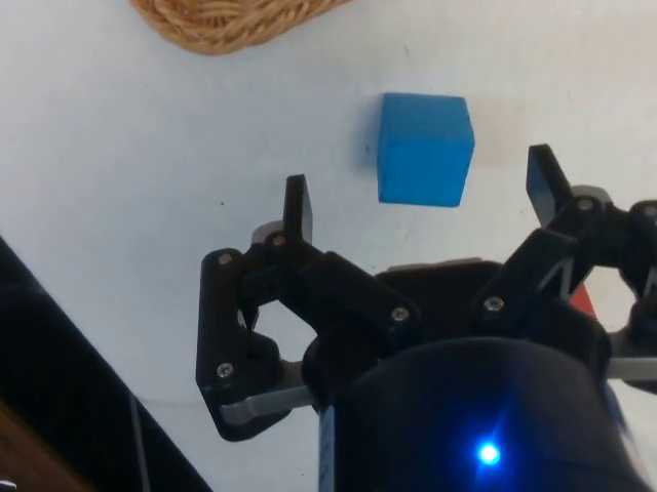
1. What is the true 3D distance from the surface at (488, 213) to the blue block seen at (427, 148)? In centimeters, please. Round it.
About 12 centimeters
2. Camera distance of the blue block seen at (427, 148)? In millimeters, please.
About 351 millimeters
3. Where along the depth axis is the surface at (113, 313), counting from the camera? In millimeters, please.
About 535 millimeters
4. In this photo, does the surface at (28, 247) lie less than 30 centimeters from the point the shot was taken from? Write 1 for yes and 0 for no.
0
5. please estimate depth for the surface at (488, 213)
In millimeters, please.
About 448 millimeters
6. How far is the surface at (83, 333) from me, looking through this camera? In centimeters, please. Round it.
About 56 centimeters
